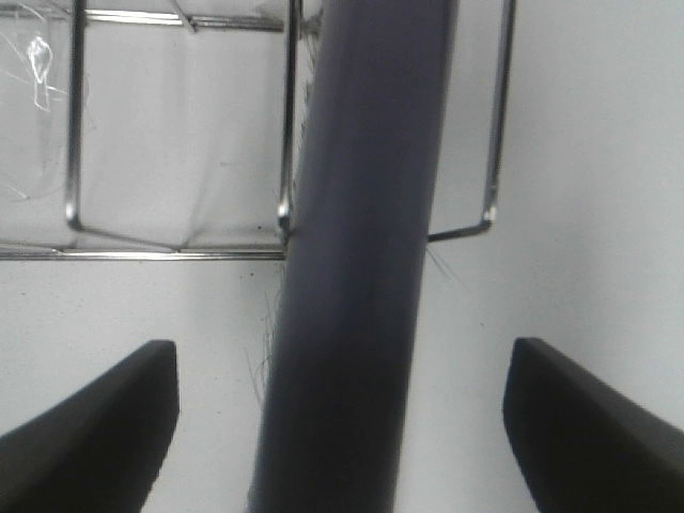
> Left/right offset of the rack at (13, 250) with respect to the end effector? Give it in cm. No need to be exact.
Left by 12 centimetres.
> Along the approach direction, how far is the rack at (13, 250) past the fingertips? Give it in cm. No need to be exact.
About 8 centimetres.
